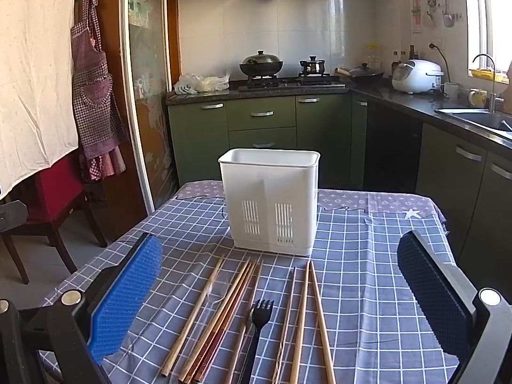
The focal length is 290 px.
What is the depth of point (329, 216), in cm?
55.7
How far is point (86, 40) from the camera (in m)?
1.13
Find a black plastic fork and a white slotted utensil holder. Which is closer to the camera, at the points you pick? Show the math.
Black plastic fork: pixel (252, 348), depth ≈ 27.9 cm
White slotted utensil holder: pixel (270, 201), depth ≈ 41.9 cm
Comparison: 27.9 < 41.9
Closer: black plastic fork
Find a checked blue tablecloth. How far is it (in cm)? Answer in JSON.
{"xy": [373, 317], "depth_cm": 30.9}
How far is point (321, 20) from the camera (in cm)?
228.4
